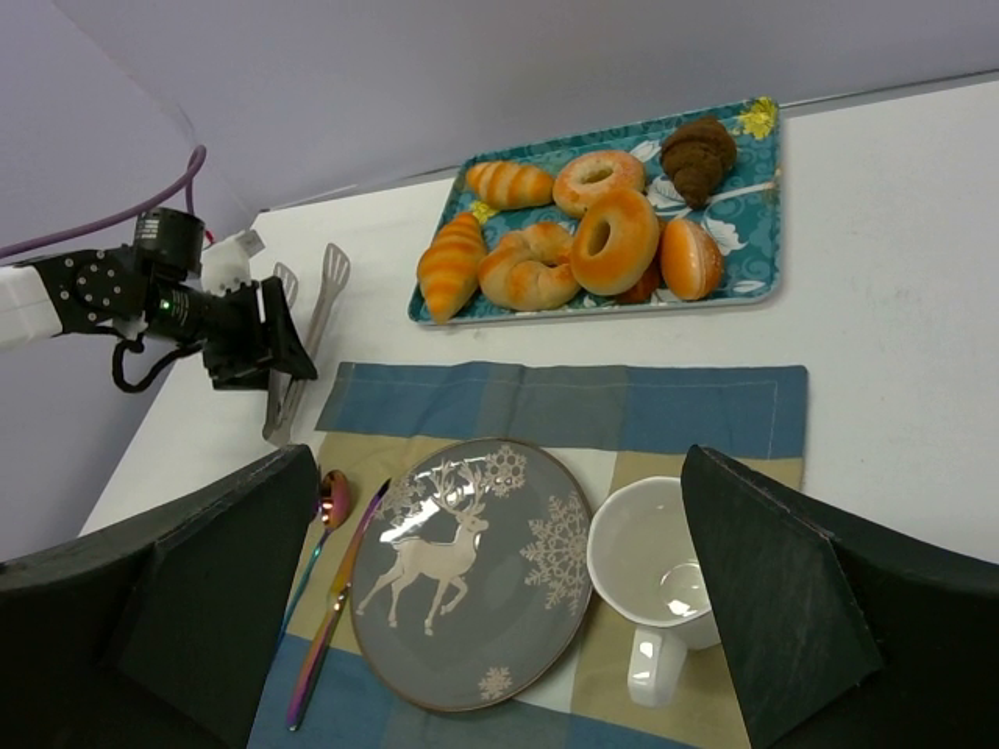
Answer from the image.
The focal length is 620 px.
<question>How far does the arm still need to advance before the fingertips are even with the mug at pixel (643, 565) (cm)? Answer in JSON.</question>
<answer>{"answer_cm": 7.7}</answer>
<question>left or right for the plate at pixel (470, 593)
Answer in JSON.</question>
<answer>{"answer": "left"}</answer>
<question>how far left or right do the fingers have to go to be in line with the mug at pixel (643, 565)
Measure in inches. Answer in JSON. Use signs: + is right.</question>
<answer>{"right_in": 3.6}</answer>
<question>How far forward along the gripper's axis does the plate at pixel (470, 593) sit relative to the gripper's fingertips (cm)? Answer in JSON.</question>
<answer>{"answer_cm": 10.1}</answer>
